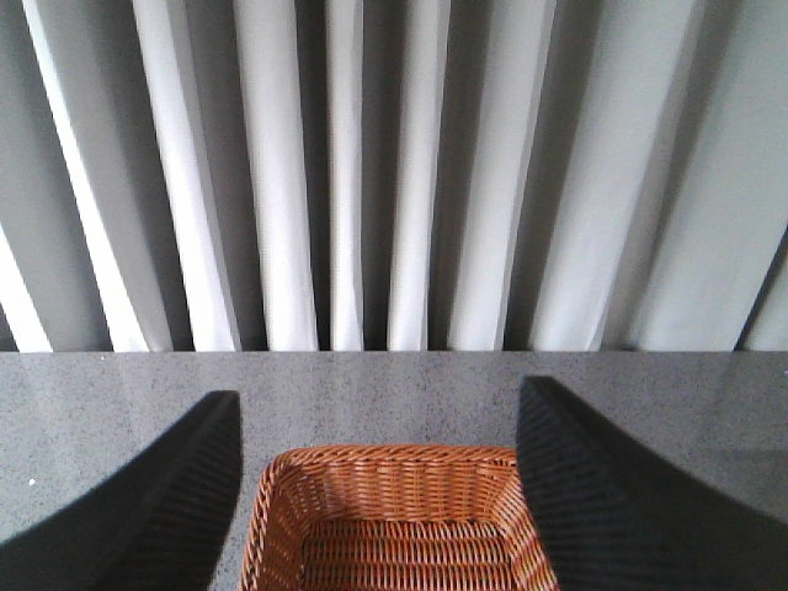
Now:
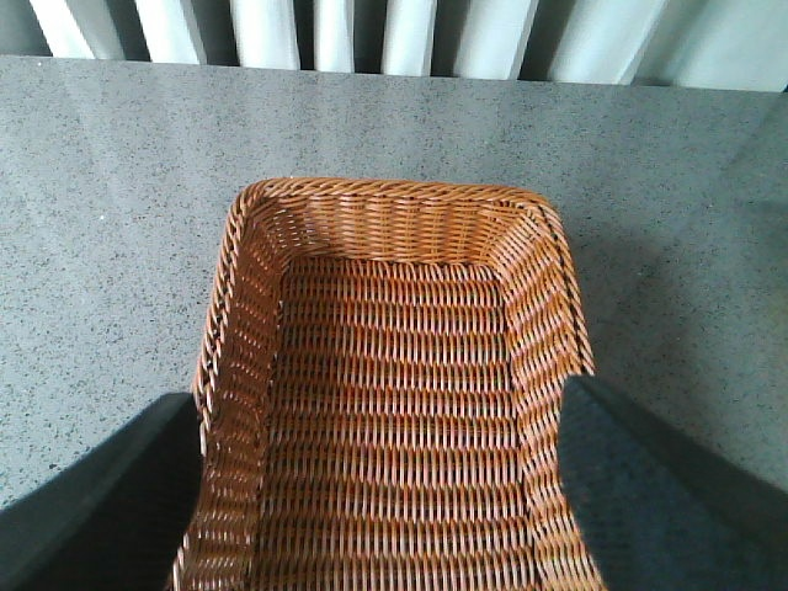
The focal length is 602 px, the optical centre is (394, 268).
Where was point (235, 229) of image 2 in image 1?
[265, 497]
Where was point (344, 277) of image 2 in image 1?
[360, 539]
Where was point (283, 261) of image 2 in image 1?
[305, 525]
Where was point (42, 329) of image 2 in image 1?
out of view
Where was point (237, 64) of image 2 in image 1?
[266, 349]
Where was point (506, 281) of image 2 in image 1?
[510, 536]
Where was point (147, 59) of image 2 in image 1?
[192, 349]
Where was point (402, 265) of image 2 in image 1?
[412, 524]
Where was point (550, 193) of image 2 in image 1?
hidden
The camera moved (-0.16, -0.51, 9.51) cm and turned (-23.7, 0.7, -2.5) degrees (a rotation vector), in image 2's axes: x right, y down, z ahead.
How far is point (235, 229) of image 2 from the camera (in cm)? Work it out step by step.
In image 1: (265, 497)
Lens distortion: small
Without the rotation = (265, 497) rotated by (23.7, -0.7, 2.5) degrees = (262, 233)
Shift in x = 262 - 235 = 27 px
Pixels from centre = 262 - 394 = -132 px
Depth = (focal length * move right - pixels from centre * move ahead) / shift = (602 * (-0.16) - (-132) * 9.51) / 27 = (-96.32 - (-1255.32)) / 27 = 1159 / 27 = 42.9 cm
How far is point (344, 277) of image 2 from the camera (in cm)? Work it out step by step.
In image 1: (360, 539)
Lens distortion: small
Without the rotation = (360, 539) rotated by (23.7, -0.7, 2.5) degrees = (350, 272)
Shift in x = 350 - 344 = 6 px, too small to triangulate
Depth by eye ≈ 47.0 cm
